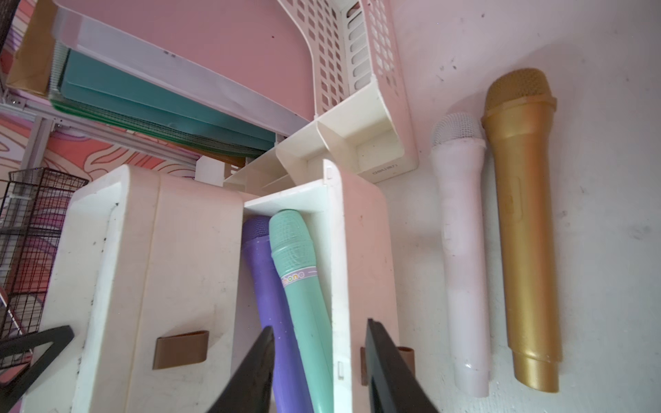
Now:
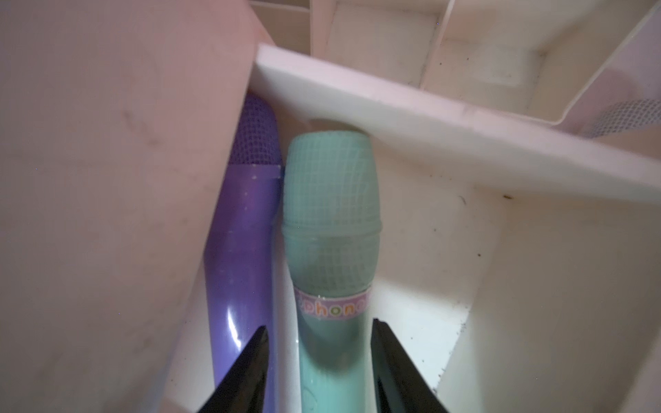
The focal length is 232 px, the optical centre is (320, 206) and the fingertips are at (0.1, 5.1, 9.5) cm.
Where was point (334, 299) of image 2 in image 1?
[287, 273]
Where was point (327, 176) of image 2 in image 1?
[272, 229]
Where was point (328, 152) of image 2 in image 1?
[275, 221]
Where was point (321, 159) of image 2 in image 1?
[274, 224]
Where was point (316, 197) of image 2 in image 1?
[274, 238]
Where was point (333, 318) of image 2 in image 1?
[290, 282]
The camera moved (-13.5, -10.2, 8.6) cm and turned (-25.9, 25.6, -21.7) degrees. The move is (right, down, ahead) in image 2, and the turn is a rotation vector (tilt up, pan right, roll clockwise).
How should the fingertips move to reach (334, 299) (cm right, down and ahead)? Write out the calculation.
Match in image 1: (287, 273)
Lens distortion: small
Corrected for the turn = (287, 273) rotated by (25.9, -25.6, 21.7) degrees = (161, 126)
Shift in x = 161 − 334 = -173 px
Pixels from centre = 161 − 320 = -159 px
Depth = (focal length × move right − pixels from centre × move ahead) ÷ shift = (232 × (-13.5) − (-159) × 8.6) ÷ (-173) = (-3132 − (-1367.4)) ÷ (-173) = -1764.6 ÷ (-173) = 10.2 cm
Right of the camera ≈ 0.6 cm
Down from the camera ≈ 3.8 cm
Offset = (right, down, depth) − fingertips = (0.6, 3.8, 10.2) − (0.1, 5.1, 9.5) = (0.5, -1.3, 0.7) cm
Between the fingers? maybe
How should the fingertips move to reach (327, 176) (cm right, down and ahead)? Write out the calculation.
Match in image 1: (272, 229)
Lens distortion: small
Corrected for the turn = (272, 229) rotated by (25.9, -25.6, 21.7) degrees = (150, 61)
Shift in x = 150 − 327 = -177 px
Pixels from centre = 150 − 320 = -170 px
Depth = (focal length × move right − pixels from centre × move ahead) ÷ shift = (232 × (-13.5) − (-170) × 8.6) ÷ (-177) = (-3132 − (-1462)) ÷ (-177) = -1670 ÷ (-177) = 9.4 cm
Right of the camera = (x − centre x) × depth ÷ focal length = (327 − 320) × 9.4 ÷ 232 = 0.3 cm
Down from the camera = (y − centre y) × depth ÷ focal length = (176 − 206) × 9.4 ÷ 232 = -1.2 cm
Offset = (right, down, depth) − fingertips = (0.3, -1.2, 9.4) − (0.1, 5.1, 9.5) = (0.2, -6.3, -0.1) cm
Between the fingers? no
